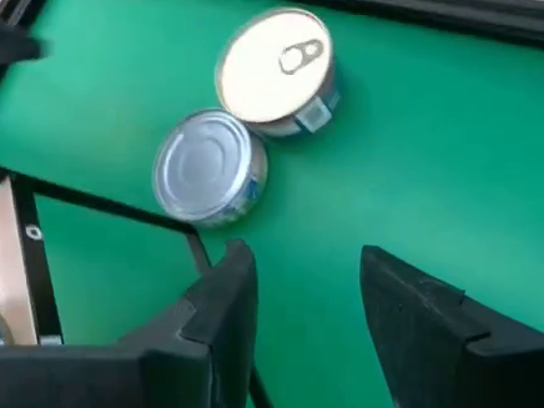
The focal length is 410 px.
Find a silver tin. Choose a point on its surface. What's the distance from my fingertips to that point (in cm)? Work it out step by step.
Where the fingertips would meet: at (307, 262), depth ≈ 10.9 cm
Silver tin: at (207, 165), depth ≈ 29.7 cm
Forward = object depth - fingertip depth = 29.7 - 10.9 = 18.8 cm
Right of the fingertips ≈ -5.4 cm
Down from the fingertips ≈ -3.9 cm
Straight-line distance = √(forward² + right² + down²) = √(18.8² + (-5.4)² + (-3.9)²) = 19.9 cm
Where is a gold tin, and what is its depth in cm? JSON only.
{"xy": [277, 63], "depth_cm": 28.4}
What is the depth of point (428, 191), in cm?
25.3
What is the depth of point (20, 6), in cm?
53.1
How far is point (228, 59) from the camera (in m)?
0.30
